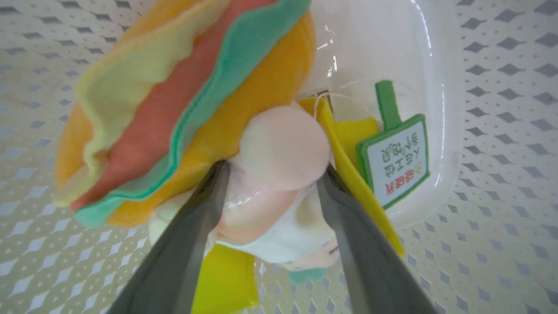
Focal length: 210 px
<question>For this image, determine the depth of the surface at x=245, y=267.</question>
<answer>Roughly 11.9 cm.</answer>
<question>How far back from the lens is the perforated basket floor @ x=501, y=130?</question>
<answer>10.7 cm, roughly.</answer>
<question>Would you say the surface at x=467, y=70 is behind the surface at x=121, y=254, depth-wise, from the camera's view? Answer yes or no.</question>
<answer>no</answer>
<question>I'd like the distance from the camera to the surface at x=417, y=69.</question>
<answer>The surface at x=417, y=69 sits about 12.6 cm away.</answer>
